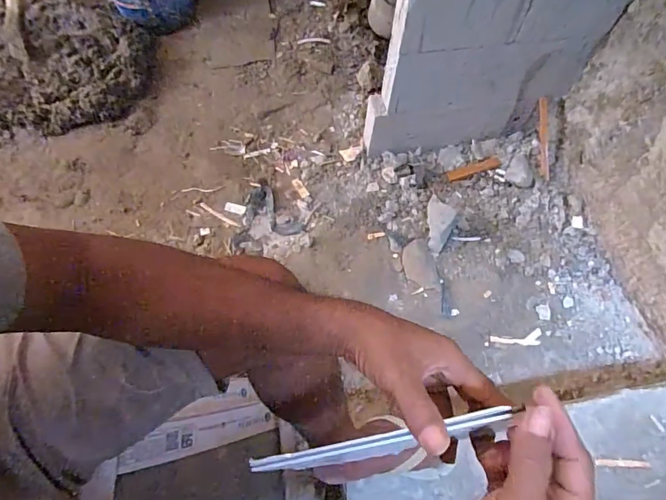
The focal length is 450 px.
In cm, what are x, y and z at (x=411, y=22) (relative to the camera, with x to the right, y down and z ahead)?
(18.2, -52.7, 101.8)

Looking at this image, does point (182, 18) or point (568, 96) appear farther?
point (182, 18)

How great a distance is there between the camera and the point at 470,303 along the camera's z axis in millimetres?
1186

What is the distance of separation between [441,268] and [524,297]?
0.739ft

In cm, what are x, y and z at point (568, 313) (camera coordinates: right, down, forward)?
(61.1, 16.3, 114.9)

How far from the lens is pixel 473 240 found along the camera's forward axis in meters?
1.265

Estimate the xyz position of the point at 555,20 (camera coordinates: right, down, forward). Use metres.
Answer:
(0.521, -0.537, 1.025)

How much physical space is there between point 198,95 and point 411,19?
34.64 inches

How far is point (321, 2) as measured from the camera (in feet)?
5.617

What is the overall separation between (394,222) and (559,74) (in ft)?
1.961

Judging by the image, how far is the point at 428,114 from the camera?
1.319 m

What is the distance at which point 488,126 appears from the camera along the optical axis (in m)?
1.362

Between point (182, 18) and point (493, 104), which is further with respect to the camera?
point (182, 18)

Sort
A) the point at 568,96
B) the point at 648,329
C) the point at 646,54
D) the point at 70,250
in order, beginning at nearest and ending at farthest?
the point at 70,250 → the point at 646,54 → the point at 648,329 → the point at 568,96

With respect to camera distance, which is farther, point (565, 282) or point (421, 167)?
point (421, 167)

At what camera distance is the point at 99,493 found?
1.946ft

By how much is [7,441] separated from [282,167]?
111.6cm

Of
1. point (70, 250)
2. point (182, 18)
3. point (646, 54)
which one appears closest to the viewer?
point (70, 250)

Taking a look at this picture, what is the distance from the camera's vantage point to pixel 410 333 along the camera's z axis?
1.166 feet

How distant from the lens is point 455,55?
1.112 m

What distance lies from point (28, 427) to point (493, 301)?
3.397 ft

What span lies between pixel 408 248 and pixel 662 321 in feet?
2.042

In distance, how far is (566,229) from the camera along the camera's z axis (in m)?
1.225
